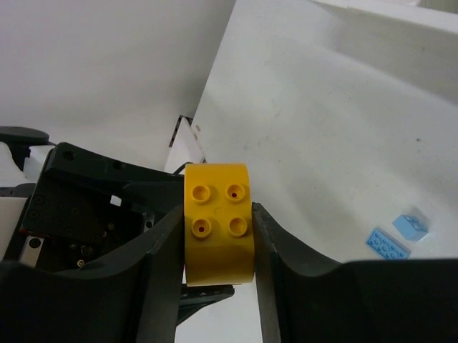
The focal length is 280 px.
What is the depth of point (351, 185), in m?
0.257
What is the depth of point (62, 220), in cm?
18.4
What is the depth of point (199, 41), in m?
0.628
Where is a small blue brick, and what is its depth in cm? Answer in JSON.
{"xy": [409, 226], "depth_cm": 19.4}
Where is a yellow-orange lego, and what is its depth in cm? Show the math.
Location: (218, 226)
Endpoints: (218, 164), (219, 283)
Apparent span = sqrt((219 - 218)**2 + (283 - 164)**2) = 119 px
Actual span ~ 5.6 cm
Distance from the camera = focal length * actual span / apparent span = 280 * 5.6 / 119 = 13.2 cm
